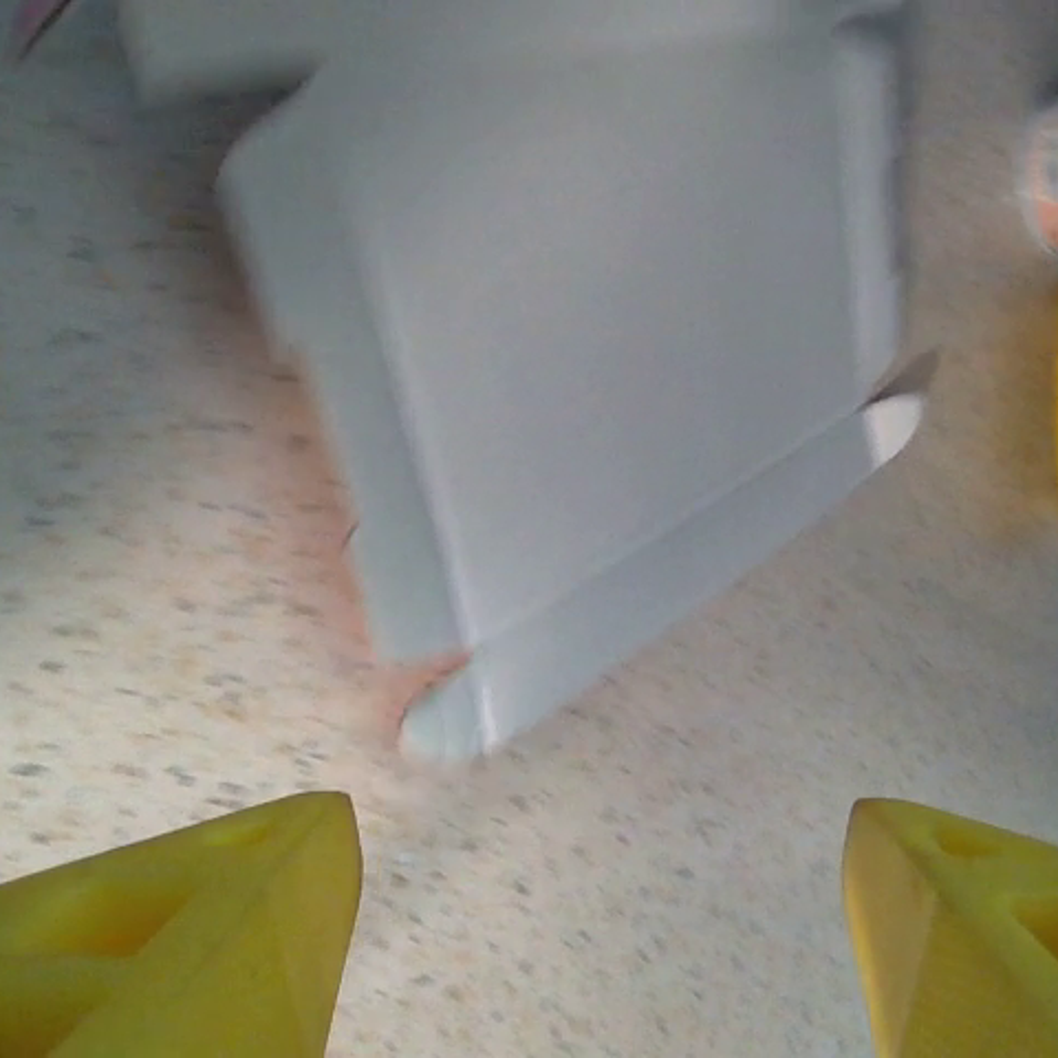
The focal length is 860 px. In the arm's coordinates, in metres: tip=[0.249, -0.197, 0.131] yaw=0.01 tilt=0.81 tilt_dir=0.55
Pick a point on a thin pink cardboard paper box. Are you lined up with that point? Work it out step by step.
Thin pink cardboard paper box: pixel (611, 331)
Going straight down, the gripper lands at: (227, 646)
Gap right in the picture ≈ 0.108 m
Gap up in the picture ≈ 0.076 m
Picture right, in the arm's axes = (cos(yaw), sin(yaw)) = (cos(0.01), sin(0.01)) = (1.000, 0.010)
Picture up, in the arm's axes = (-sin(yaw), cos(yaw)) = (-0.010, 1.000)
Move = gap right × picture right + gap up × picture up = 0.108 × (1.000, 0.010) + 0.076 × (-0.010, 1.000) = (0.107, 0.077) m
New position = tip + move = (0.249, -0.197) + (0.107, 0.077) = (0.356, -0.120) m
Length of the move = √(0.107² + 0.077²) = 0.132 m
Lined up (within 0.02 m)? 0.132 ≥ 0.02, so no
